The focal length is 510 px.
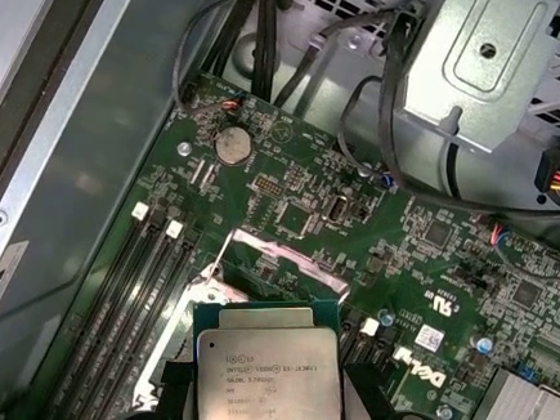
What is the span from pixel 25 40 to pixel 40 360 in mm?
189

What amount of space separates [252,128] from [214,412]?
169 millimetres

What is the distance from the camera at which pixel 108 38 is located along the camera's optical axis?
133 mm

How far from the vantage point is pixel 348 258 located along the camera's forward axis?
0.288 meters

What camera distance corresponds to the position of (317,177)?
0.935 ft

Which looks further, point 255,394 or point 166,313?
point 166,313

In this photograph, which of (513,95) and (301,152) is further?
(301,152)

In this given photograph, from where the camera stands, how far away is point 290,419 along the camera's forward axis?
0.149 metres

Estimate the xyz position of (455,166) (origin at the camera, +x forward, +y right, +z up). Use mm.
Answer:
(298, 100, 25)

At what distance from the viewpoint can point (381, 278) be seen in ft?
0.949

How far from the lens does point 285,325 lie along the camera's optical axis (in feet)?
0.518

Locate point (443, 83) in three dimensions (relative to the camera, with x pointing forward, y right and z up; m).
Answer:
(0.204, 0.064, 0.050)

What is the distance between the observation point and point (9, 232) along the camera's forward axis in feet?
0.435

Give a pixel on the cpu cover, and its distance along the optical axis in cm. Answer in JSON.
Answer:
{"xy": [290, 259], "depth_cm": 28.6}

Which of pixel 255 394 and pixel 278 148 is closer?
pixel 255 394

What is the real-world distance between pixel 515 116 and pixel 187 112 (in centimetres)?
16.1

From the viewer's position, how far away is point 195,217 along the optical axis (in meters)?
0.282

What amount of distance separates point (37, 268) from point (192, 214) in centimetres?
9.7
